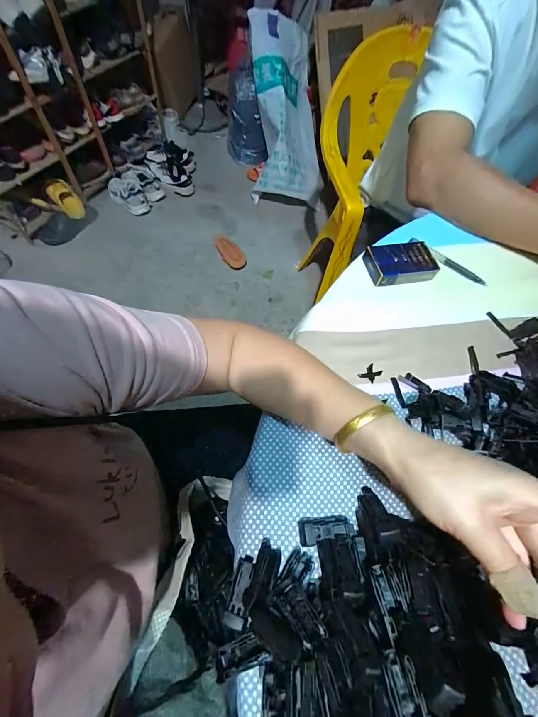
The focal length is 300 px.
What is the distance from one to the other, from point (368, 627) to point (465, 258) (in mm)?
477

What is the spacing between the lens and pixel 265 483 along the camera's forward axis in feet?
0.974

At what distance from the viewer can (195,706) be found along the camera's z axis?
1.180 feet

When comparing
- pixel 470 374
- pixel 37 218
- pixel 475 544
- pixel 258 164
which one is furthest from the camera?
pixel 258 164

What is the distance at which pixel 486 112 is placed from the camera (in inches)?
21.26

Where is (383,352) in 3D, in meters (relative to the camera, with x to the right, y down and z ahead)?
(0.137, -0.008, 0.363)

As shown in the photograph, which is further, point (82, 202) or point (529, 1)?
point (82, 202)

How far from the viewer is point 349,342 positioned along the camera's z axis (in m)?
0.368

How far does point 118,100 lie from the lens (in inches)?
63.61

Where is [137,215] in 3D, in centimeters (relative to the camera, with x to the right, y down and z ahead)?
(-72.3, -78.7, 166.1)

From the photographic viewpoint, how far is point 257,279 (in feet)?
4.925

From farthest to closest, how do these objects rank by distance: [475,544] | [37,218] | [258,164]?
[258,164] → [37,218] → [475,544]

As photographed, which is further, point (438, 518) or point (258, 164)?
point (258, 164)

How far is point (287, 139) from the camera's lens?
1.558 meters

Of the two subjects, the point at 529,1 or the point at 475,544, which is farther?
the point at 529,1

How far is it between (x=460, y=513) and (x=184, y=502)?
14.00 inches

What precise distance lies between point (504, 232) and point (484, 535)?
0.488 m

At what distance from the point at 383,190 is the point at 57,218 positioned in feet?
5.381

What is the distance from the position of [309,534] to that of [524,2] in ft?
2.652

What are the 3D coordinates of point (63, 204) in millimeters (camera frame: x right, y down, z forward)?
(-1053, -788, 1547)

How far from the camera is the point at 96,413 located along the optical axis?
8.74 inches

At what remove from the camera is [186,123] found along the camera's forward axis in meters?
2.093

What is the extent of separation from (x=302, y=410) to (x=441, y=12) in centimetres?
70.9
